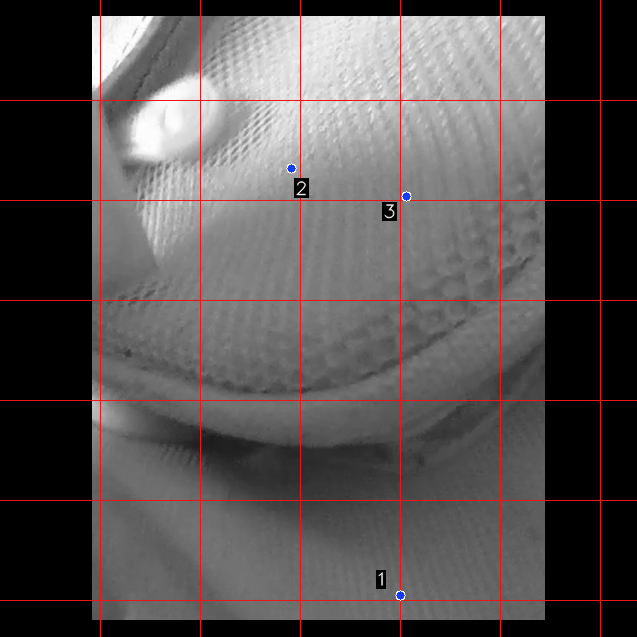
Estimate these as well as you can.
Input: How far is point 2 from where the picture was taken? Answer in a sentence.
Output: The range from the camera to point 2 is 97 millimetres.
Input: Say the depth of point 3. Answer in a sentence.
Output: The estimated depth of point 3 from the camera is 86 millimetres.
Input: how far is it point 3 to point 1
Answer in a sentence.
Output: The straight-line distance between point 3 and point 1 is 58 millimetres.
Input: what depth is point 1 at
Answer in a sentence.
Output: Looking through the camera, point 1 is about 81 millimetres away.
